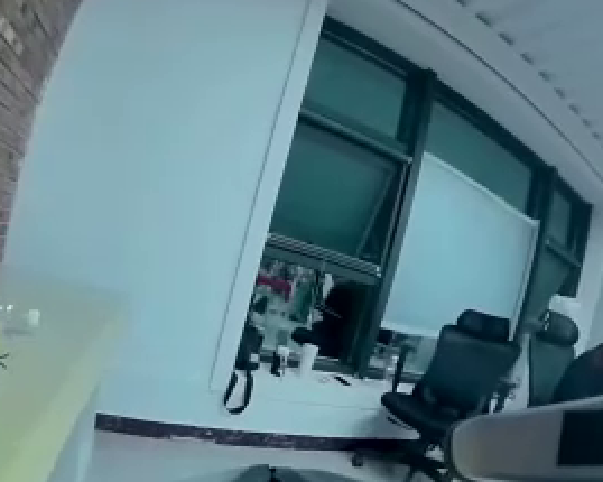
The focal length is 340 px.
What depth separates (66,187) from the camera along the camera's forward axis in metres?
1.253

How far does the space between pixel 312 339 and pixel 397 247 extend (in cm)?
81.2

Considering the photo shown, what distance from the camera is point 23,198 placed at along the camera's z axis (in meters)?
1.177

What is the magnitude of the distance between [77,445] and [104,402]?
58.4cm

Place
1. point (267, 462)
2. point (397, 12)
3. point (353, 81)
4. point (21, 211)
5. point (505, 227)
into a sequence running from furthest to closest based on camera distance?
point (505, 227) → point (353, 81) → point (397, 12) → point (267, 462) → point (21, 211)

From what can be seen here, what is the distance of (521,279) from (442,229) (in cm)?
115.0

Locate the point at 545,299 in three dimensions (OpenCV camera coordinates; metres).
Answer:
(2.437, 0.489, 3.007)

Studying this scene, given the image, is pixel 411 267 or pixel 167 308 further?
pixel 411 267

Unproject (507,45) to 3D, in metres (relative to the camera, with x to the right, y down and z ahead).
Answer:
(1.493, -1.452, 2.214)

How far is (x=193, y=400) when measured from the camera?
142.7 centimetres

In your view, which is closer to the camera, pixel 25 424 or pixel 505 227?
pixel 25 424

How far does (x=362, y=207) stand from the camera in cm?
222.5

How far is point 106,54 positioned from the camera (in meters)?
1.325

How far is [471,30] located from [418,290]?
1819 millimetres

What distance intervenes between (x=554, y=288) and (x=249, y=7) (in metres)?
3.579

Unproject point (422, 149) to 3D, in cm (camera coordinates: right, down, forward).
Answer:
(81.9, -63.5, 229.0)

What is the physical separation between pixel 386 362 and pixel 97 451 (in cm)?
186.5

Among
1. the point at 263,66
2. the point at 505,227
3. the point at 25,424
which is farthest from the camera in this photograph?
the point at 505,227

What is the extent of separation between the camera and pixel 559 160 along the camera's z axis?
285.3 cm

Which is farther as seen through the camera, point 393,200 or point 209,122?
point 393,200

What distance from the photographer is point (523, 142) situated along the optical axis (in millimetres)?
2828

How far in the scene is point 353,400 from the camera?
1773 mm

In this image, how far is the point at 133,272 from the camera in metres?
1.350
